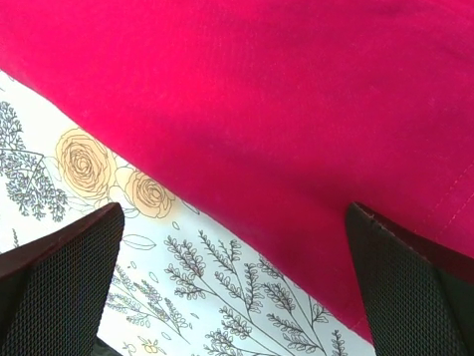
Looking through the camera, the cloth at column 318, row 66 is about 14.0 centimetres away.
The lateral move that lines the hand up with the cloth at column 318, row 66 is 3.0 centimetres right.
